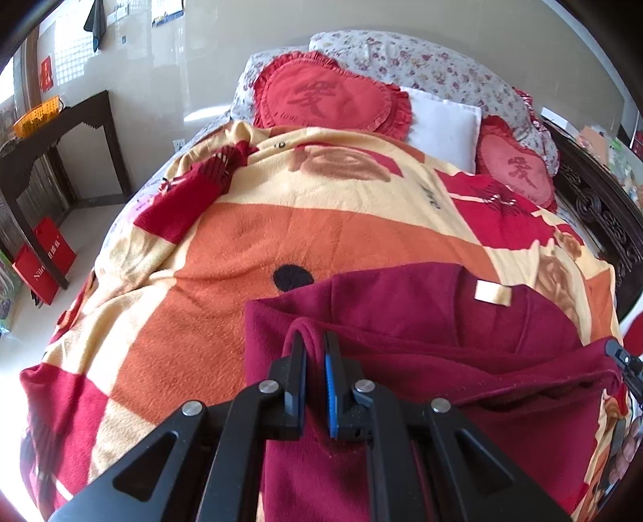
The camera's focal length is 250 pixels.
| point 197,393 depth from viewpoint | 159 millimeters |
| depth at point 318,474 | 101 millimeters |
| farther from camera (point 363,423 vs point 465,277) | point 465,277 |
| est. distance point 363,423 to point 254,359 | 107 millimeters |
